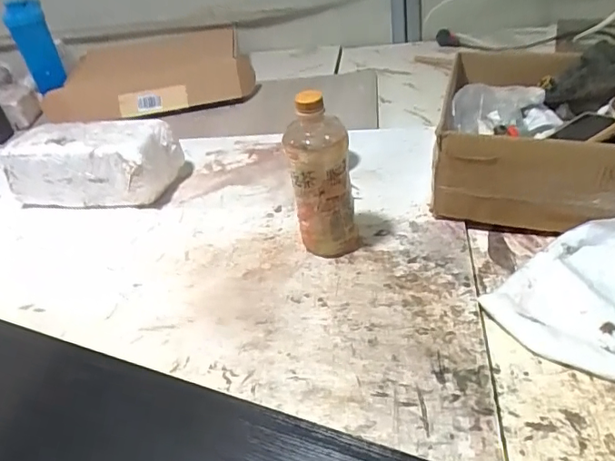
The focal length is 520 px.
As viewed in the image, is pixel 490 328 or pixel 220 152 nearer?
pixel 490 328

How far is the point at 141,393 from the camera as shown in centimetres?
44.2

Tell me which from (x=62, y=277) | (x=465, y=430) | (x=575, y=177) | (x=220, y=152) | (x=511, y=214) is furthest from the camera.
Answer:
(x=220, y=152)

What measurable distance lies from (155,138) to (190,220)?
0.16 metres

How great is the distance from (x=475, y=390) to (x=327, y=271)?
0.774 feet

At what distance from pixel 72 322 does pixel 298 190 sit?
0.32 m

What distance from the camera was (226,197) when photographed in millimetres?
844

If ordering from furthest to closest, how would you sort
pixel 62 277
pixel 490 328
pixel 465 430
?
pixel 62 277
pixel 490 328
pixel 465 430

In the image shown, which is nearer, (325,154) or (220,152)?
(325,154)

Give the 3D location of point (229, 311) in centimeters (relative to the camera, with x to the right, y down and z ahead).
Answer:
(-8.9, 9.3, 60.2)

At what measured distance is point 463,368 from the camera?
1.599 ft

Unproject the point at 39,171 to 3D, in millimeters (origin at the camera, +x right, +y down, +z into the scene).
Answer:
(-426, -93, 849)

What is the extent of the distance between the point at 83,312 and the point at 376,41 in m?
1.03

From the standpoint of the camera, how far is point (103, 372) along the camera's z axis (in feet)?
1.55

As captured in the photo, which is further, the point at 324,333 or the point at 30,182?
the point at 30,182

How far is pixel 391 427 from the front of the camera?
44.6 cm

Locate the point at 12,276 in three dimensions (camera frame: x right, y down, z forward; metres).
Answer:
(-0.417, 0.065, 0.755)

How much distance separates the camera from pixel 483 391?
1.519ft

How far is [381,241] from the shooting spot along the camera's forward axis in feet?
2.21

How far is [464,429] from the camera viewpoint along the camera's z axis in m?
0.43

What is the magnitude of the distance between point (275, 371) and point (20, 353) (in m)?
0.25

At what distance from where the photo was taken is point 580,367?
482mm

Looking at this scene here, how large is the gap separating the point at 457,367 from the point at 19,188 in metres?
0.75
